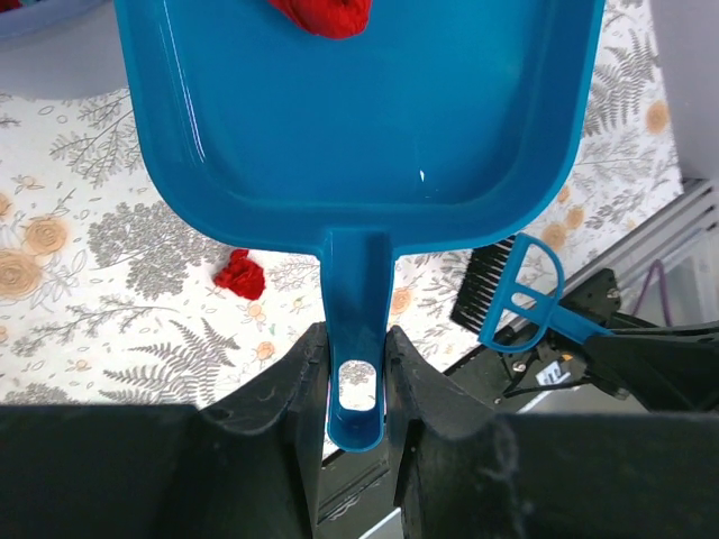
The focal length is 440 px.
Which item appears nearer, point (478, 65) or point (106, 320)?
point (478, 65)

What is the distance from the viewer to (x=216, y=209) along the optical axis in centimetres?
12.7

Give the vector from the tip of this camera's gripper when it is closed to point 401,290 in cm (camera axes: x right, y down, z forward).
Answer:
(4.7, -0.1, 33.5)

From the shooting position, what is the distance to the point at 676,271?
0.65 metres

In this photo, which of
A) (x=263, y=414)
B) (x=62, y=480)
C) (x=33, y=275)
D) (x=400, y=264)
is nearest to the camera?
(x=62, y=480)

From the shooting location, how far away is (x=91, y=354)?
38.4 cm

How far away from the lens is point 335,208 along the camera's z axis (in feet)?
0.45

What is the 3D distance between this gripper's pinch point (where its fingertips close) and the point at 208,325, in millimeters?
304

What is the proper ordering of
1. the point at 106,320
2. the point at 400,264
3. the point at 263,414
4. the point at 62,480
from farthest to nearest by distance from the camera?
the point at 400,264 → the point at 106,320 → the point at 263,414 → the point at 62,480

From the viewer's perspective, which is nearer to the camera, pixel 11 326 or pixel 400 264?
pixel 11 326

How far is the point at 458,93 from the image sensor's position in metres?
0.13

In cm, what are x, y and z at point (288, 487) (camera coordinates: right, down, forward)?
(-1.0, 3.0, 6.1)

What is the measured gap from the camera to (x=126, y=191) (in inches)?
14.37

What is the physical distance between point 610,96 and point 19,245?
638 mm

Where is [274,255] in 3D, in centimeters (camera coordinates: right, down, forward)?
(-8.3, -1.8, 42.4)

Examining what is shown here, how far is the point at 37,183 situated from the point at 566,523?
1.381 ft

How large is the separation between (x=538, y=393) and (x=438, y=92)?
56.4cm

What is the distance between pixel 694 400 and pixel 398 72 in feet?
0.95

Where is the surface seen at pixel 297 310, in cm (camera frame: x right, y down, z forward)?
(-6.5, 3.7, 44.6)

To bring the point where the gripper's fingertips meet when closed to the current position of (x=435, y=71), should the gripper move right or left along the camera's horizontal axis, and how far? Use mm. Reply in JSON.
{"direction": "right", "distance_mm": 23}

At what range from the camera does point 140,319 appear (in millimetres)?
393

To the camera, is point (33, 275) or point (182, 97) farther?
point (33, 275)

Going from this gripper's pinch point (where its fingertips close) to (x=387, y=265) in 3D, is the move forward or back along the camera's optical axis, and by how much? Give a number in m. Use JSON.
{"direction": "back", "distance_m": 0.025}

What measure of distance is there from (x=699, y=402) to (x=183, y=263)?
0.40 m

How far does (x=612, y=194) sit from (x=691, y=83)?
0.557ft

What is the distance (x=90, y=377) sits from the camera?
0.39 metres

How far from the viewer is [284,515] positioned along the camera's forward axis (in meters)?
0.07
